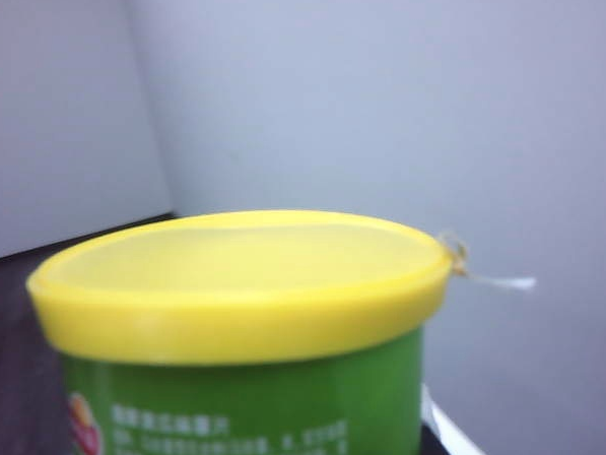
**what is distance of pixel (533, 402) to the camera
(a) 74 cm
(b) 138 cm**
(a) 74 cm

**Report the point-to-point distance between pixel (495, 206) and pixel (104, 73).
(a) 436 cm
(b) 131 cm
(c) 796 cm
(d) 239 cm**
(d) 239 cm

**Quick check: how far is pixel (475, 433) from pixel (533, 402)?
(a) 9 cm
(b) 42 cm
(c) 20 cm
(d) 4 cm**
(c) 20 cm

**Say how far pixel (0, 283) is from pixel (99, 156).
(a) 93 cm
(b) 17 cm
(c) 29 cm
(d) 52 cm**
(a) 93 cm

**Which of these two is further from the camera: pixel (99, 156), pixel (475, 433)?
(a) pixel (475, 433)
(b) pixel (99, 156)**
(b) pixel (99, 156)

